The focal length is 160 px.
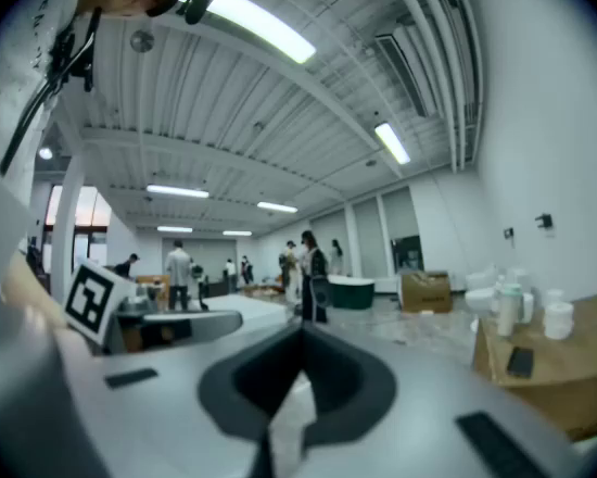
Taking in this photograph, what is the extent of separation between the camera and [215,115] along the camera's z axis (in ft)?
5.672

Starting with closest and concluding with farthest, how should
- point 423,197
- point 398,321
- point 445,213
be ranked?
point 398,321, point 445,213, point 423,197

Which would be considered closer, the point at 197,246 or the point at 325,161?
the point at 325,161

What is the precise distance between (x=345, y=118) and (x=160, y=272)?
7.043 m

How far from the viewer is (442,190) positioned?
9.110 ft

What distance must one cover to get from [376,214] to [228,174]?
12.144 feet

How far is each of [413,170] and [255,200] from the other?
4.055 metres

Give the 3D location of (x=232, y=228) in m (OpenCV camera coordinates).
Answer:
(-2.501, -0.400, 5.987)

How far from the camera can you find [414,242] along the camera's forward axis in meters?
3.333

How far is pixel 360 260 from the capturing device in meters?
4.376

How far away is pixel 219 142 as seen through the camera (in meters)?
2.204

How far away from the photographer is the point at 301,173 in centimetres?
337.9

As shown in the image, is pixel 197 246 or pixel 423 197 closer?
pixel 423 197

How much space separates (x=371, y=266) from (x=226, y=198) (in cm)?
430.1

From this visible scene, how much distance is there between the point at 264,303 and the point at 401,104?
3206 mm

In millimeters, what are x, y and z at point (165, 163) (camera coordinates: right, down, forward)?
(-2427, -1392, 2370)

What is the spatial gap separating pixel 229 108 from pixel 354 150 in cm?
214.1

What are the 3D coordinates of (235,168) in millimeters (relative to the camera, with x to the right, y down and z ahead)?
(-1235, -1367, 2944)

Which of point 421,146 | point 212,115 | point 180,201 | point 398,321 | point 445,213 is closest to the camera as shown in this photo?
point 212,115

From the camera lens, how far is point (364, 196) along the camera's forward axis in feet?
14.149

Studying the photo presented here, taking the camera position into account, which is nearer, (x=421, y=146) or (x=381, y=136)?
(x=381, y=136)

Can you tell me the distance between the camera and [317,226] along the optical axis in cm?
552.1

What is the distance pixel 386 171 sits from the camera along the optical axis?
11.131 ft
